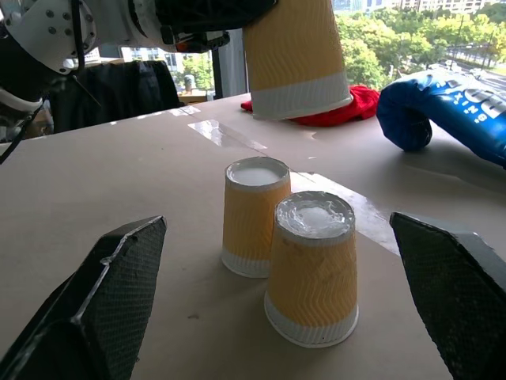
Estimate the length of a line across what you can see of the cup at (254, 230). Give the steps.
Real size ≈ 10.0 cm
Endpoints: (253, 277), (258, 157)
Apparent size = √((258 - 253)² + (277 - 157)²) = 120 px
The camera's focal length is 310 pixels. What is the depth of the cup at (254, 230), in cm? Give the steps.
Distance = focal length · real size / apparent size = 310 · 10.0 / 120 = 25.8 cm
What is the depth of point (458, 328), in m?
0.068
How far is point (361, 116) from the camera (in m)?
0.613
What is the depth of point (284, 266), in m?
0.194
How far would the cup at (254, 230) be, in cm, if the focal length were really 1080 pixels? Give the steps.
Distance = focal length · real size / apparent size = 1080 · 10.0 / 120 = 90.0 cm
